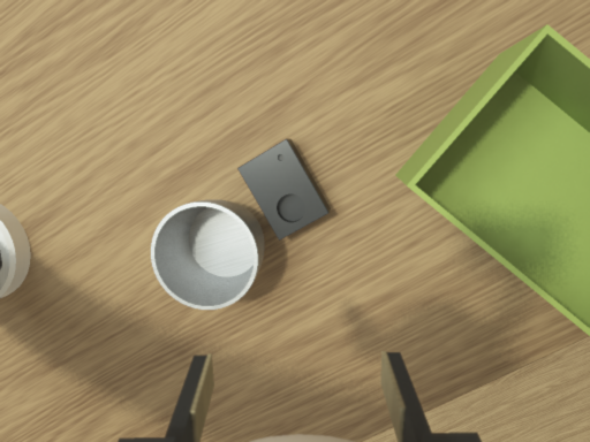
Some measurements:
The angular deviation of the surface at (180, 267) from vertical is 7°.
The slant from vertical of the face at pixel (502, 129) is 90°.
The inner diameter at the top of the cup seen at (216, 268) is 7 centimetres.
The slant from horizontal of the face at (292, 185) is 0°.
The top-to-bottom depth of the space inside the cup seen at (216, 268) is 5 centimetres.
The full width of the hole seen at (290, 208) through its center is 2 centimetres.
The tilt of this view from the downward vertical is 12°.
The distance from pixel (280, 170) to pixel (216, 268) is 10 centimetres.
